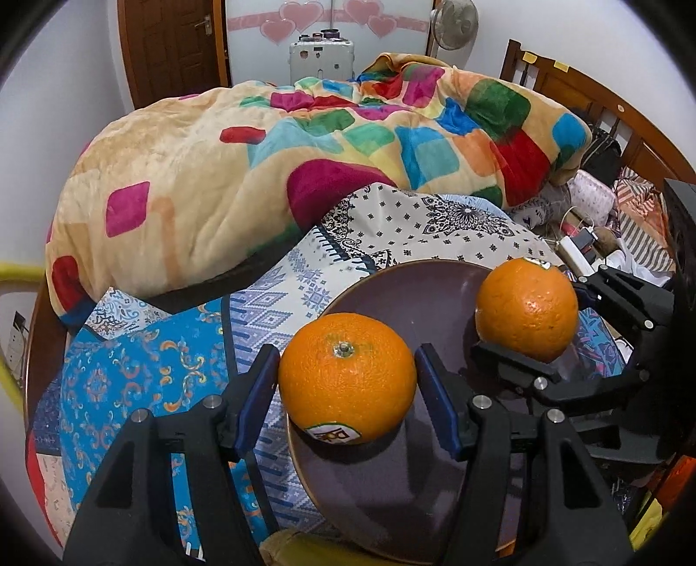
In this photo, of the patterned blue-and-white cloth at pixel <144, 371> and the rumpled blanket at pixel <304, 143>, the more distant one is the rumpled blanket.
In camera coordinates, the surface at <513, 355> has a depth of 114 millimetres.
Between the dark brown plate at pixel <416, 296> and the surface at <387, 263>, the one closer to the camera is the dark brown plate at pixel <416, 296>.
